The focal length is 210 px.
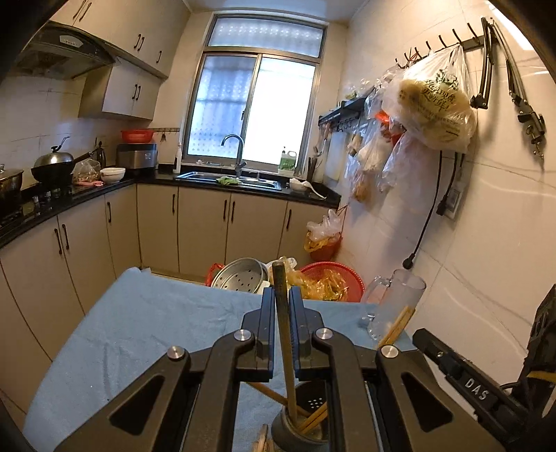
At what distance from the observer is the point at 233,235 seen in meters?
1.418

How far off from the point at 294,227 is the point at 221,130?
119.0 centimetres

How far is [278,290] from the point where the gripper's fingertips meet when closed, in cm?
1.9

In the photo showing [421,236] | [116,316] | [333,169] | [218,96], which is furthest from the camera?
[218,96]

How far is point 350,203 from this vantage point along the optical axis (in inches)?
46.12

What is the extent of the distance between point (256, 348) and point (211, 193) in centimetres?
133.2

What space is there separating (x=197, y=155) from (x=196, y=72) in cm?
84.2

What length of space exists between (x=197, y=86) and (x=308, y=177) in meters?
1.388

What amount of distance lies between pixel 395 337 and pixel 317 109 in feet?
6.363

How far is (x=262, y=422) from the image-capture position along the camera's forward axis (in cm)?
20.8

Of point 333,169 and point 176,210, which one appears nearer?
point 176,210

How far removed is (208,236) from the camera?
4.643ft

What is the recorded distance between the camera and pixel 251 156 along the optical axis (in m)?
1.840

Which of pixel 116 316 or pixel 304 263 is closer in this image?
pixel 116 316

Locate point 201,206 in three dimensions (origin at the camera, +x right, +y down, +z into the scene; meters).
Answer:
(-0.500, -0.212, 1.328)

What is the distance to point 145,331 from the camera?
301 mm

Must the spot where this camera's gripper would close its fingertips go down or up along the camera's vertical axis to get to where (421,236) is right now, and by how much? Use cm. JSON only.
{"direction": "up", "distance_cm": 4.2}

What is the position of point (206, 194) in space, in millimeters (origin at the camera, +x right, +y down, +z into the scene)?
(-461, -286, 1298)

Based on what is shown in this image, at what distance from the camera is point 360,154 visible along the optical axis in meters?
0.812

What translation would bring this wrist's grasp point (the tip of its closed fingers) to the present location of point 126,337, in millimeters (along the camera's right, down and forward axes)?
(-262, 135, 142)

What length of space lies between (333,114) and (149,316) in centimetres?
147.3

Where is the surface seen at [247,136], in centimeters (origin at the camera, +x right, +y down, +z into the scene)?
(-27.4, -93.2, 177.1)

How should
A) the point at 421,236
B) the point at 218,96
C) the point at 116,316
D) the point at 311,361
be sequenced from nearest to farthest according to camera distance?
the point at 311,361
the point at 116,316
the point at 421,236
the point at 218,96

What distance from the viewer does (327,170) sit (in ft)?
5.197

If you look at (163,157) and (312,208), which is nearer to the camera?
(312,208)

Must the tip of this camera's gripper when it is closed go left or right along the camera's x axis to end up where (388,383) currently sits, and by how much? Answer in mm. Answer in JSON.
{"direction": "right", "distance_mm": 36}

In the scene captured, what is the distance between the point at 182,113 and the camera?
5.032 ft
